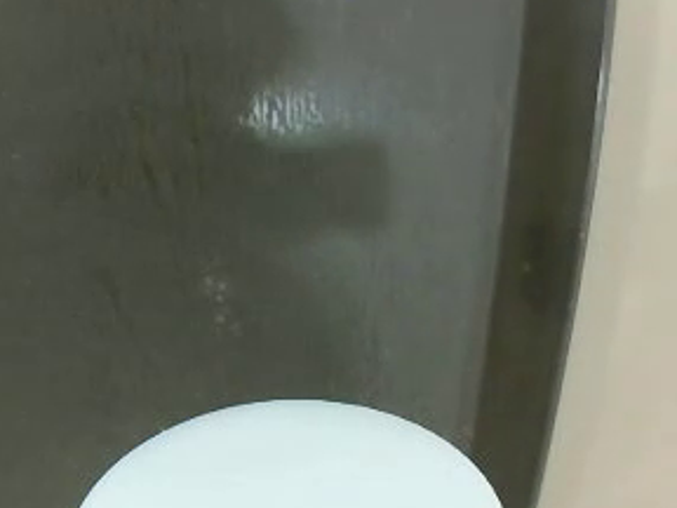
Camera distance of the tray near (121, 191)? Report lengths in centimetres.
Approximately 25.4cm.

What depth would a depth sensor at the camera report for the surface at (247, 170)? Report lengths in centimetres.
Depth: 26.0cm.

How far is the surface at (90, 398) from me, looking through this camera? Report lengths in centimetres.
The camera is 27.3cm from the surface at (90, 398).

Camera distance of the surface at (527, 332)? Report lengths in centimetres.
29.2cm from the camera.

